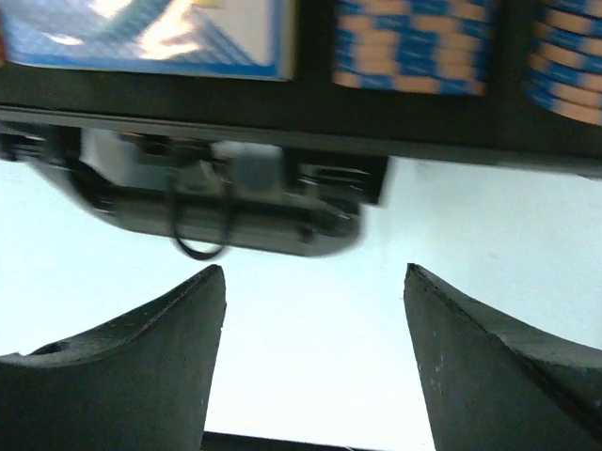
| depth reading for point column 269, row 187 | 0.18 metres |
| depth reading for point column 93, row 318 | 0.25 metres |
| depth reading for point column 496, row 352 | 0.07 metres |
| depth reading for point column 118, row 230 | 0.22 metres |
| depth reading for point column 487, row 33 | 0.10 metres |
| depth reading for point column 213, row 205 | 0.17 metres |
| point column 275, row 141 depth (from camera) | 0.12 metres |
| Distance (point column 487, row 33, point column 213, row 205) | 0.12 metres |
